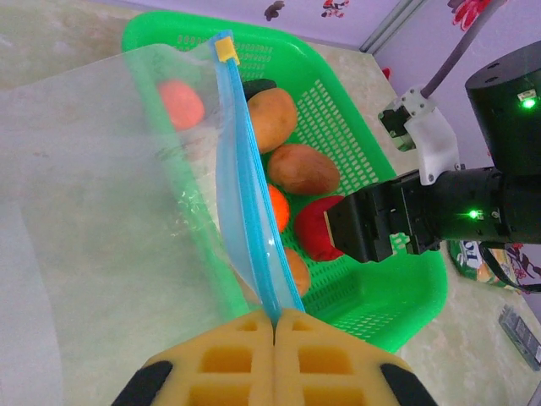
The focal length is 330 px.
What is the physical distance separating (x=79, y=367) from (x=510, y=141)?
0.324m

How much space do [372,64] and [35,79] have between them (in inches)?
26.22

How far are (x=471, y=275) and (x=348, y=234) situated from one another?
382 millimetres

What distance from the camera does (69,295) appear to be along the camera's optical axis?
0.857 feet

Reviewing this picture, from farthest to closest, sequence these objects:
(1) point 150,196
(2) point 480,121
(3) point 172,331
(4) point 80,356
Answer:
1. (1) point 150,196
2. (3) point 172,331
3. (4) point 80,356
4. (2) point 480,121

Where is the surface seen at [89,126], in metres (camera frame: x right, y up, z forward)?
(-0.168, 0.071, 0.306)

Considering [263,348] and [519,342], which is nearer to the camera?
[263,348]

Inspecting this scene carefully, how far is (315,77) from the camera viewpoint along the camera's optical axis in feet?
1.457

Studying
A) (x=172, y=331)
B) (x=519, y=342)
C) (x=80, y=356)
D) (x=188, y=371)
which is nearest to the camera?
(x=188, y=371)

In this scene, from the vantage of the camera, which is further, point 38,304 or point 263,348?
point 38,304

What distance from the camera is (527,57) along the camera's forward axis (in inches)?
7.15

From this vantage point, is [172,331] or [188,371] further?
[172,331]

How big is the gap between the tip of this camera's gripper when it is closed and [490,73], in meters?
0.194

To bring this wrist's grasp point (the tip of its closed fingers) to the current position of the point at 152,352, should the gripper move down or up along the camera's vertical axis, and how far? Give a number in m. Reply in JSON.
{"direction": "down", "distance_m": 0.093}

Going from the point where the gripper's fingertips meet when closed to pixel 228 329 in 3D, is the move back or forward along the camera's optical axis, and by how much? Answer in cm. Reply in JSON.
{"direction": "back", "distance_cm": 1.8}

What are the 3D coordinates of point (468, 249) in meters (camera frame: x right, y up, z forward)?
(0.339, -0.079, 0.563)

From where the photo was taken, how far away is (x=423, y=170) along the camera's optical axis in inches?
9.74

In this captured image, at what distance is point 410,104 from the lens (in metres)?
0.261

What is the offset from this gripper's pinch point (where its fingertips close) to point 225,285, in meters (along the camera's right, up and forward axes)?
(-0.033, -0.029, 0.142)

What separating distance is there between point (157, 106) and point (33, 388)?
22.1 centimetres

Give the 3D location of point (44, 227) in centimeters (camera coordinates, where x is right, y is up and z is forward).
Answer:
(-18.8, -2.0, 27.4)

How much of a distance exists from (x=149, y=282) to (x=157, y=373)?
25.5cm

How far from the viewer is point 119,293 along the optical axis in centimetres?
28.0

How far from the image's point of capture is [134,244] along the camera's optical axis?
30.5 cm

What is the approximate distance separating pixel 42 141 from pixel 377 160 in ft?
1.152

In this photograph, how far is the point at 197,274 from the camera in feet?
1.056

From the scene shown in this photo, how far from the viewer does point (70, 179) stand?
294 mm
